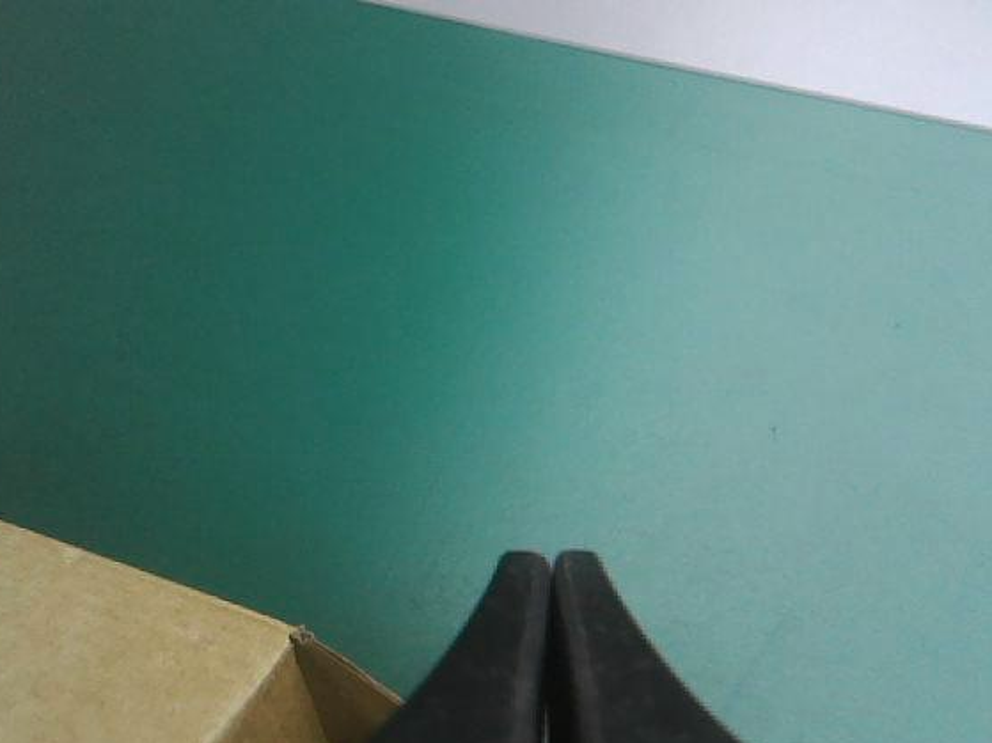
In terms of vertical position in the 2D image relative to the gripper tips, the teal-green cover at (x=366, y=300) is further up.
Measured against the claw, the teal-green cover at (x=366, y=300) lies left.
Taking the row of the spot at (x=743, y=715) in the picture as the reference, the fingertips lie above it.
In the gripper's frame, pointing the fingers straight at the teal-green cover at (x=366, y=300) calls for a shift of 0.097 m to the left and 0.054 m down.
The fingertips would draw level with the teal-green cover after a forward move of 0.362 m.
